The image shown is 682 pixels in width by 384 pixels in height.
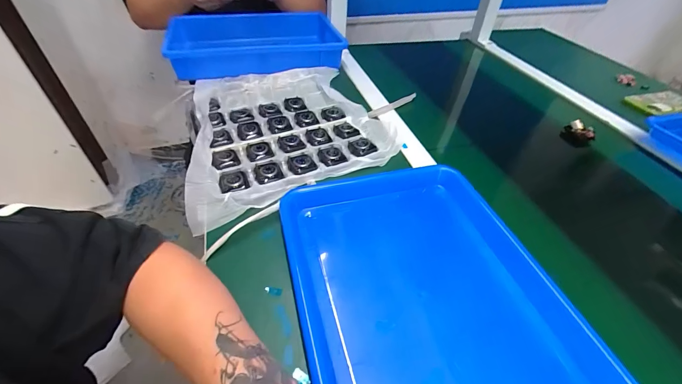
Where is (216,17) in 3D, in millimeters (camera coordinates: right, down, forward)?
(-316, -443, 795)

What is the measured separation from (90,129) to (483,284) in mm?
1400

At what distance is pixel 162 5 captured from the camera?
0.859 meters

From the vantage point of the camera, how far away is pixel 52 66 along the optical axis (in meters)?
1.060

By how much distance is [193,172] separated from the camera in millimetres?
418

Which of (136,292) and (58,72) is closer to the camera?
(136,292)

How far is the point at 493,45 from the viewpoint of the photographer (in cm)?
86.8

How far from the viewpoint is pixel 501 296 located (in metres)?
0.353

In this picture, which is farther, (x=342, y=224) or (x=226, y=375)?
(x=342, y=224)

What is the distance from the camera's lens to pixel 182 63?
660 mm

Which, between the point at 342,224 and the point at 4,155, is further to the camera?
the point at 4,155

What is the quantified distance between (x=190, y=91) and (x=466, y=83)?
77.2 cm

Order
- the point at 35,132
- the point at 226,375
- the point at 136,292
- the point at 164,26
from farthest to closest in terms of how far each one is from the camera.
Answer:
the point at 35,132, the point at 164,26, the point at 136,292, the point at 226,375

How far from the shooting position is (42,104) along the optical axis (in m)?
0.999

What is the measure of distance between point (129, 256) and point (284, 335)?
0.157 metres

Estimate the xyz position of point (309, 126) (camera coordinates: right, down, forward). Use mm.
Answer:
(-53, -111, 529)

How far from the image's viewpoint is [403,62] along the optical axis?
0.962 m

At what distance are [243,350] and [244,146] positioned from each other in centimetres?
33.2

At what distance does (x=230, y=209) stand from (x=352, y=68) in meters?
0.534

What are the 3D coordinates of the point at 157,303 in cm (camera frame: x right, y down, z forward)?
(-15.6, 9.4, 26.5)

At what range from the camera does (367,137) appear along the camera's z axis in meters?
0.518

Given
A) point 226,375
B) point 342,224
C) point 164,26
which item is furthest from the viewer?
point 164,26

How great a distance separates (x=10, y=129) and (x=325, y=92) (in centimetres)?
103.4
